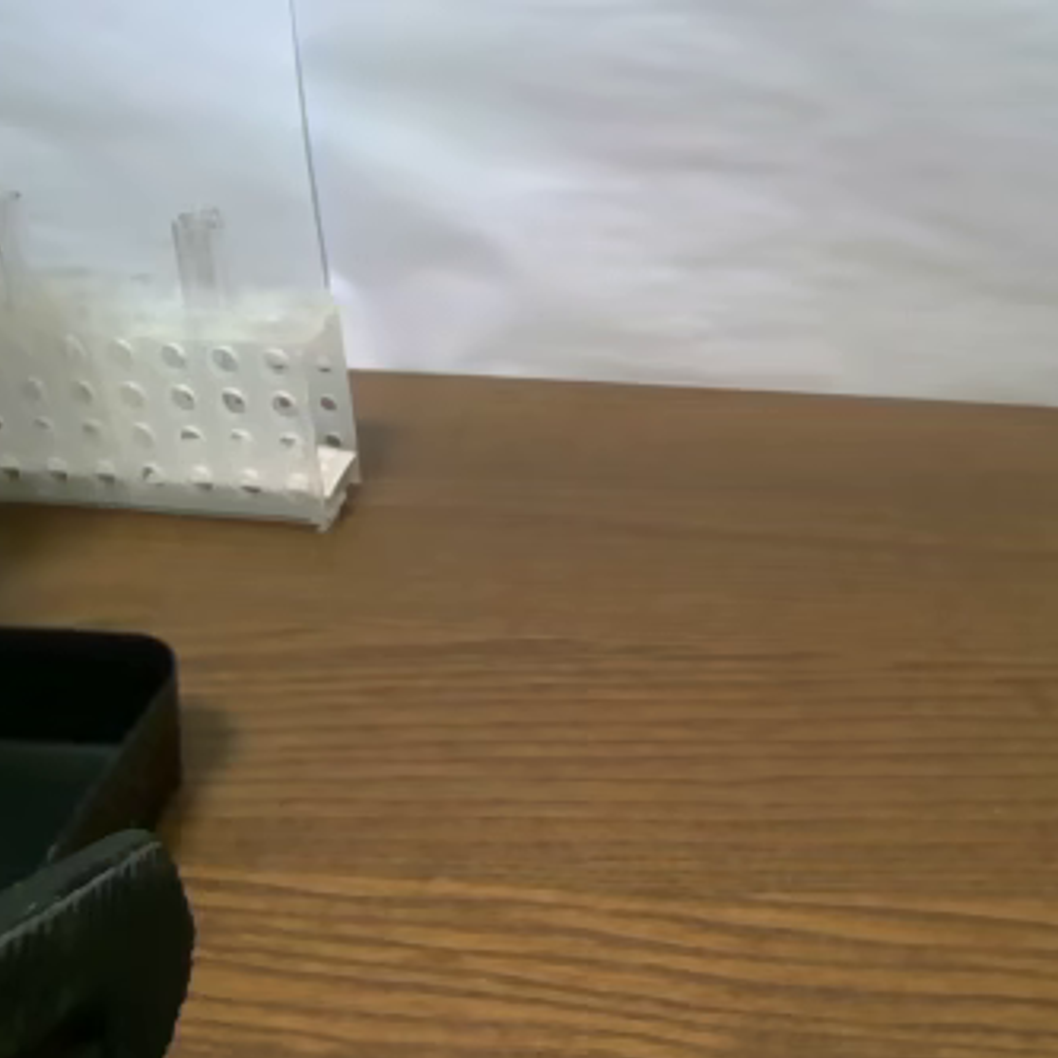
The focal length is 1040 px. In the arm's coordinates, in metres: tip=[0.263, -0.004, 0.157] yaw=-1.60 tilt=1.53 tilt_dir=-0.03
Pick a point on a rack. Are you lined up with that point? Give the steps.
Rack: at (135, 401)
Going straight down, the gripper lands: below the image
Offset right in the image ~ -0.242 m
Offset up in the image ~ 0.348 m
Image right, in the arm's axes = (cos(yaw), sin(yaw)) = (cos(-1.60), sin(-1.60)) = (-0.029, -1.000)
Image up, in the arm's axes = (-sin(yaw), cos(yaw)) = (1.000, -0.029)
Move = offset right * image right + offset up * image up = -0.242 * (-0.029, -1.000) + 0.348 * (1.000, -0.029) = (0.355, 0.232) m
New position = tip + move = (0.263, -0.004) + (0.355, 0.232) = (0.618, 0.228) m
Length of the move = sqrt(0.355**2 + 0.232**2) = 0.424 m
Lined up (within 0.02 m)? 0.424 >= 0.02, so no
